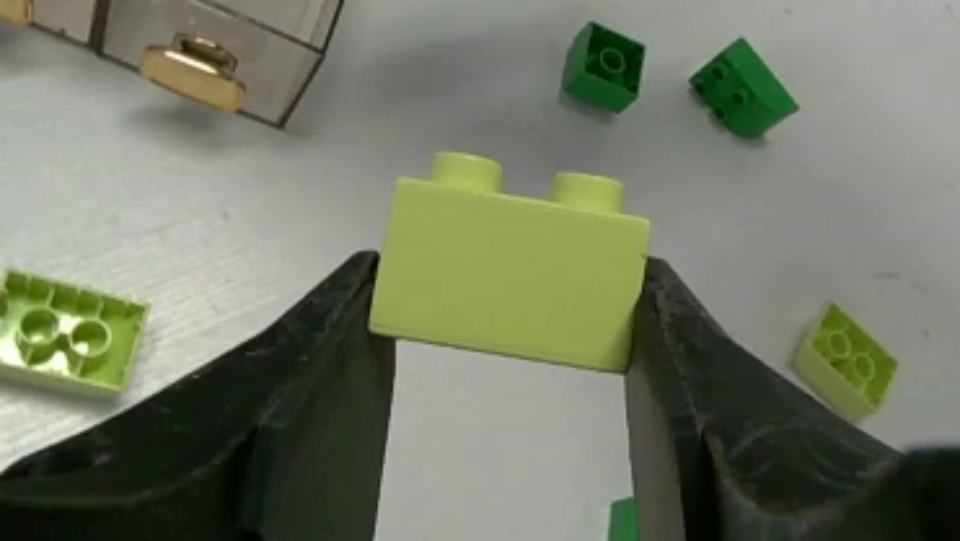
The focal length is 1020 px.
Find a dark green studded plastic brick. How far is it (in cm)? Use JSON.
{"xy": [604, 63], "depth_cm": 49.3}
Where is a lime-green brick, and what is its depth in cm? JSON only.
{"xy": [844, 363], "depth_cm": 48.0}
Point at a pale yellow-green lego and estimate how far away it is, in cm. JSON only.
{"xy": [490, 270], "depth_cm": 12.3}
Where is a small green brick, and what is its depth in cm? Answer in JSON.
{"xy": [53, 335], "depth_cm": 34.4}
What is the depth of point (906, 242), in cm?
55.7
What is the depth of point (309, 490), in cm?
9.2
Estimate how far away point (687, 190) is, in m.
0.504
